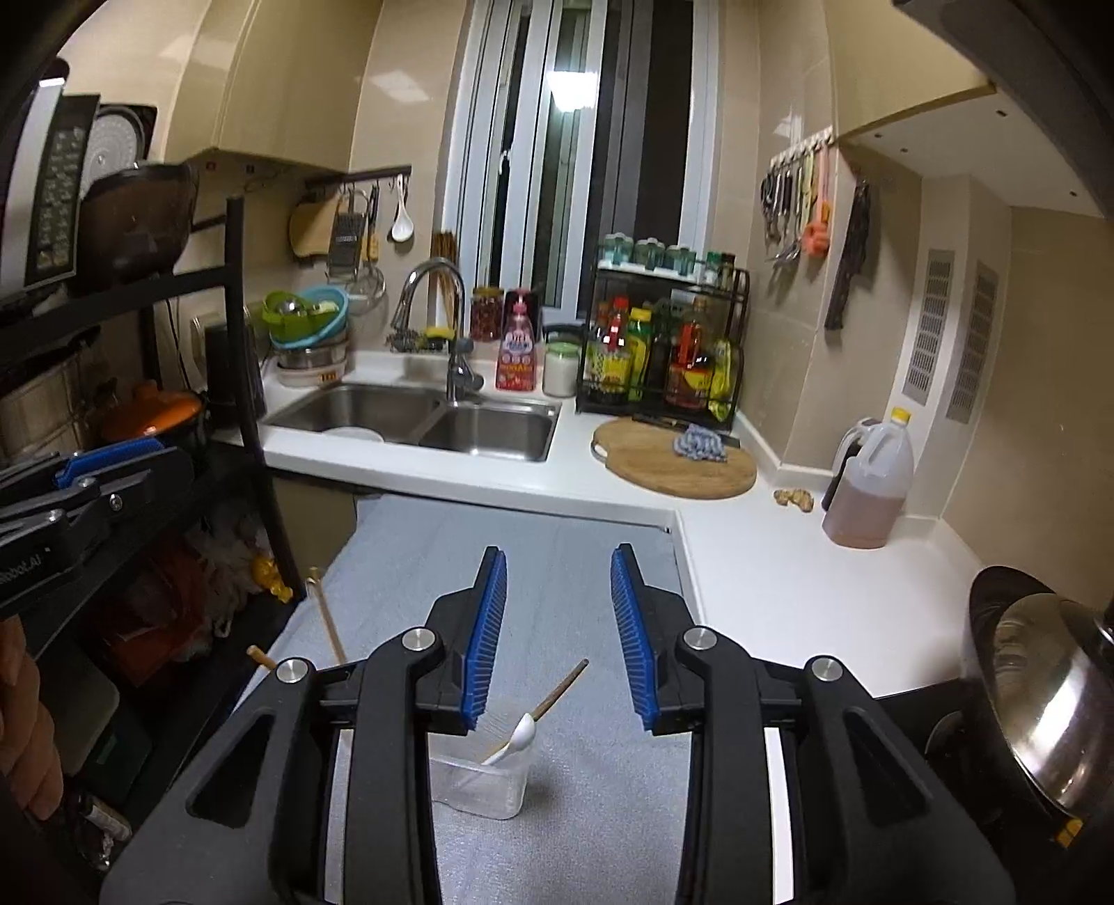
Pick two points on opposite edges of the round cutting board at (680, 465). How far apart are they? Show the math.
True span ~ 33.5 cm
Opposite edges: (592, 441), (753, 485)
Span in the image = sqrt((753 - 592)**2 + (485 - 441)**2) = 167 px
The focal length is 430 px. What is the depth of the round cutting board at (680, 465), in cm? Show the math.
Depth = focal length * true span / span in the image = 430 * 33.5 / 167 = 86.3 cm
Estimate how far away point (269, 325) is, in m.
0.924
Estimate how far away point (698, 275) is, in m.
0.950
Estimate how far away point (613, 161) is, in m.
1.010
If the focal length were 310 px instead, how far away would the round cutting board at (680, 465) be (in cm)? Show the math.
Depth = focal length * true span / span in the image = 310 * 33.5 / 167 = 62.2 cm
